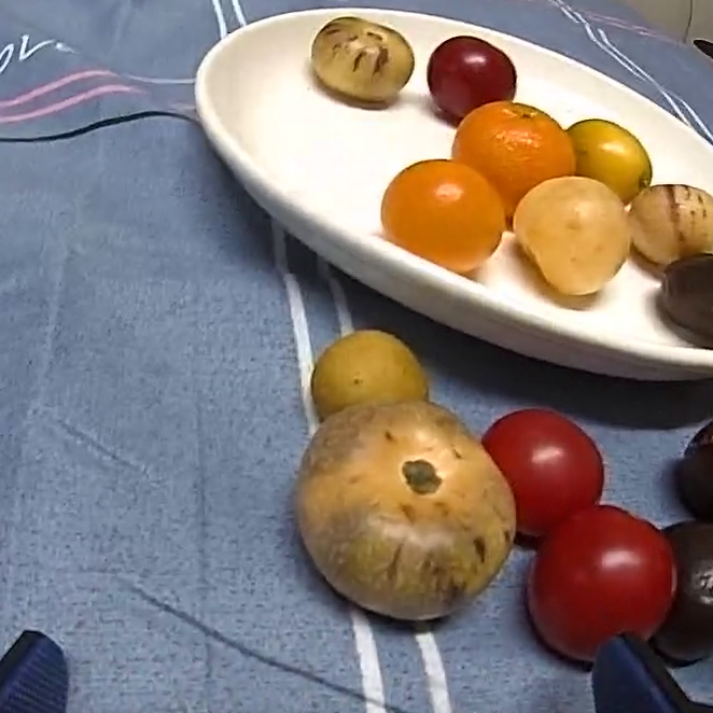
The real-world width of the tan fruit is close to 4.4 cm.
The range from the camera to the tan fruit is 11.7 cm.
